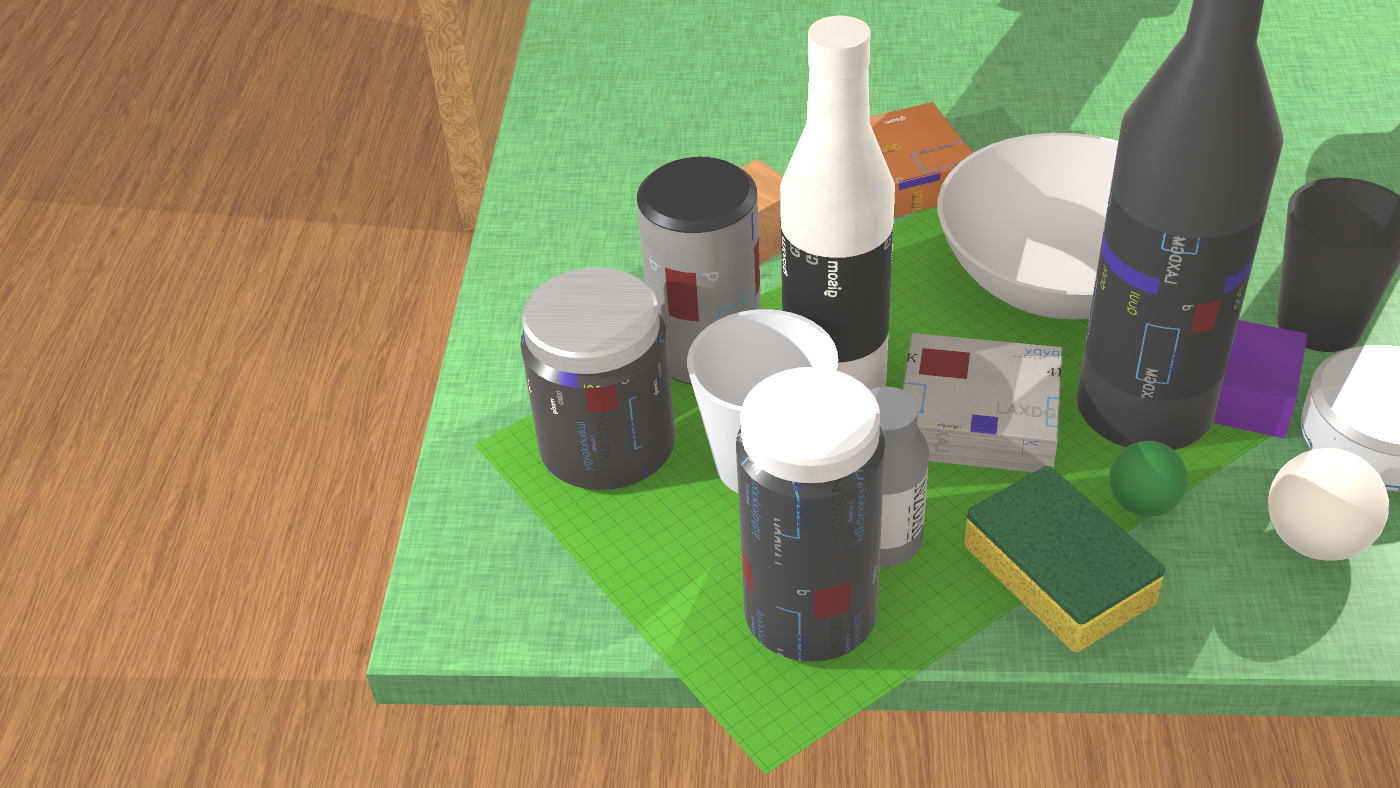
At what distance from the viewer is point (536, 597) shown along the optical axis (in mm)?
812

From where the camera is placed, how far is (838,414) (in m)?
0.69

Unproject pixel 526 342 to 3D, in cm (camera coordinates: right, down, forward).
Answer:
(-9.0, -2.7, 81.5)

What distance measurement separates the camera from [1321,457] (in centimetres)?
78.0

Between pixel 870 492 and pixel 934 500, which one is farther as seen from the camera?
pixel 934 500

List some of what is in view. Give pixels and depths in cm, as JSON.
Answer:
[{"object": "sponge", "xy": [1063, 558], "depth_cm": 77.5}, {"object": "can", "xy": [699, 247], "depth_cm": 84.0}]

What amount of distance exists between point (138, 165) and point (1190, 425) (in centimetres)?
183.8

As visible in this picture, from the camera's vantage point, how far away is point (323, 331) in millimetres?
2005

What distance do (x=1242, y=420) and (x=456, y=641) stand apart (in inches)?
17.48

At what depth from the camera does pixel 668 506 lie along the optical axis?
852 millimetres

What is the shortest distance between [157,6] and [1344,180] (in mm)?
2208

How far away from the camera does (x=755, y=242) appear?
86.6 centimetres

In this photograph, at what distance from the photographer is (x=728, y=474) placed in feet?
2.78

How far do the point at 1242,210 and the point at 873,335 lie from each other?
0.21m

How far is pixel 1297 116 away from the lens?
3.542 ft

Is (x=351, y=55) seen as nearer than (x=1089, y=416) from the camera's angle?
No

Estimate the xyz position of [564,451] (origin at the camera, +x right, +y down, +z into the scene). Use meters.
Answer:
(-0.073, 0.031, 0.841)

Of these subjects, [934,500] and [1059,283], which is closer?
[934,500]
